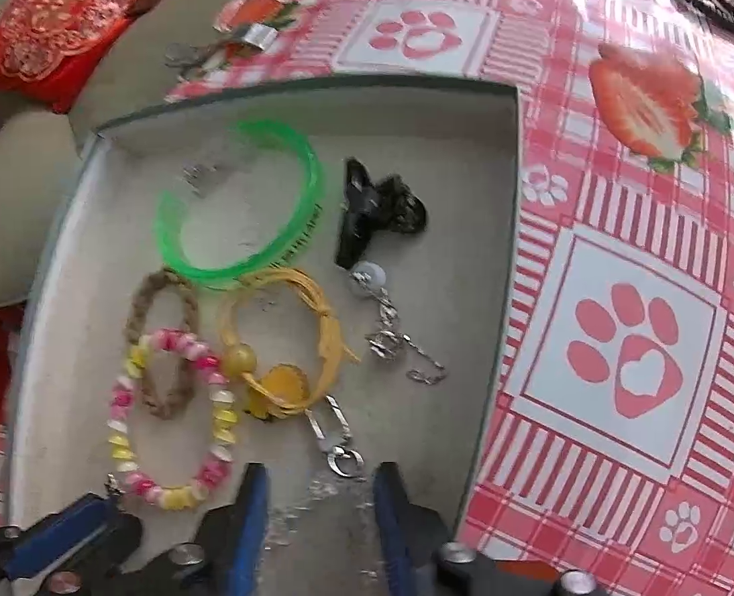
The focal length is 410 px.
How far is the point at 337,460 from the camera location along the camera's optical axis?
13.4 centimetres

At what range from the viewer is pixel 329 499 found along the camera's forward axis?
131mm

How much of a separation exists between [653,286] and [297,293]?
13.4 cm

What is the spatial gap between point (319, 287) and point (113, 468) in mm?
131

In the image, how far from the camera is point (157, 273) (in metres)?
0.170

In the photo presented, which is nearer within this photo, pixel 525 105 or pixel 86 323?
pixel 525 105

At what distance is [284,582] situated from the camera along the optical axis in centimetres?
12.5

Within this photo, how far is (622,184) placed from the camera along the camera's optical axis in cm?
14.0

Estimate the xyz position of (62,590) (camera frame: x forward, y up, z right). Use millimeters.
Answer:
(46, -52, -56)

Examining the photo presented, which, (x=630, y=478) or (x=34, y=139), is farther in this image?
(x=34, y=139)

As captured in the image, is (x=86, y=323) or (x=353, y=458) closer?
(x=353, y=458)

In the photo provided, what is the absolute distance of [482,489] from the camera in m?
0.124

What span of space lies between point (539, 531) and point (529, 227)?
0.352ft

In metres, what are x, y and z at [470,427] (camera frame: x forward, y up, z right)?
(0.127, -0.041, 0.034)

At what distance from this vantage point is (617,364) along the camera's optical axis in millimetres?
124

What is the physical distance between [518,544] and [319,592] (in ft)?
0.243

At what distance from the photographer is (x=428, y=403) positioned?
133mm

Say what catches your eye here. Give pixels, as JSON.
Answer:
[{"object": "clear bead bracelet", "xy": [317, 585]}]
